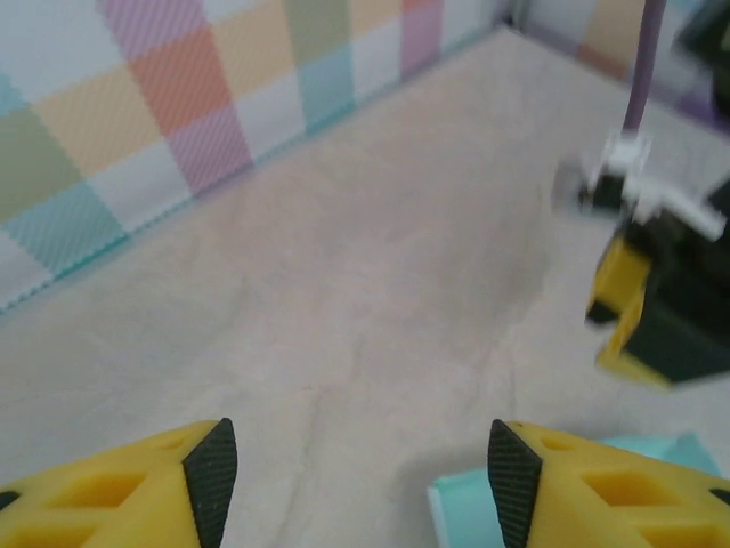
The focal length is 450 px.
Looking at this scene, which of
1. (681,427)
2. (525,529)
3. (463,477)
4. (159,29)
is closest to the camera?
(525,529)

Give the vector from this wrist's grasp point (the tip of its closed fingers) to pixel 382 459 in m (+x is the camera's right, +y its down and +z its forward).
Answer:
(0.019, 0.118, 0.280)

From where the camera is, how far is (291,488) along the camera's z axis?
363mm

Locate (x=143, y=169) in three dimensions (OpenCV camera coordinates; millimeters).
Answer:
(-233, -115, 482)

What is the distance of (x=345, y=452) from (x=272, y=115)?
401 mm

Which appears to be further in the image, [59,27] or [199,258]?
[199,258]

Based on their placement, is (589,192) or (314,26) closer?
(589,192)

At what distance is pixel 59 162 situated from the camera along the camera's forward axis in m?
0.42

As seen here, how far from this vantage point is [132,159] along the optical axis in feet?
1.53

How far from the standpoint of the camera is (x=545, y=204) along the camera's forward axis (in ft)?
1.68

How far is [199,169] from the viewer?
0.53 metres

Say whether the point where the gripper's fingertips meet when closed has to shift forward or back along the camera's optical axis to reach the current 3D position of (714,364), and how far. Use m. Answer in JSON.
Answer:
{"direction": "forward", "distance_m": 0.139}

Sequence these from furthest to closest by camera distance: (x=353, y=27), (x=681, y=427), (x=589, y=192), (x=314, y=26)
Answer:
(x=353, y=27) → (x=314, y=26) → (x=681, y=427) → (x=589, y=192)

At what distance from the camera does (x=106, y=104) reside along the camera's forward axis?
0.41 m

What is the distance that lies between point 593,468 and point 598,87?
696 mm

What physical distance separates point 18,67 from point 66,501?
0.42 m

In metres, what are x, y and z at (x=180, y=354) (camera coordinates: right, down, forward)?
(-0.170, 0.076, 0.428)

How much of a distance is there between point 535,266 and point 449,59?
14.74 inches

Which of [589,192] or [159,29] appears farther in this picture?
[159,29]

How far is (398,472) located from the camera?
1.202 feet

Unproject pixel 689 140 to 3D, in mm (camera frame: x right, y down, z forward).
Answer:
(420, -171, 562)

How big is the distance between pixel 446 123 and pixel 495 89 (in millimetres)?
104

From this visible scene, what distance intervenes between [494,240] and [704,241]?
0.27 meters

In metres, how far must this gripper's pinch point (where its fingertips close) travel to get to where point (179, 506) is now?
0.04

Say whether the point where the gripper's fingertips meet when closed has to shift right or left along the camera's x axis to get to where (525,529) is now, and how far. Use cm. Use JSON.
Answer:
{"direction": "right", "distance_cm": 2.8}

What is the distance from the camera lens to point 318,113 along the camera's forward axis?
1.984ft

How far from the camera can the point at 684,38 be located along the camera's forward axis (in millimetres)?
212
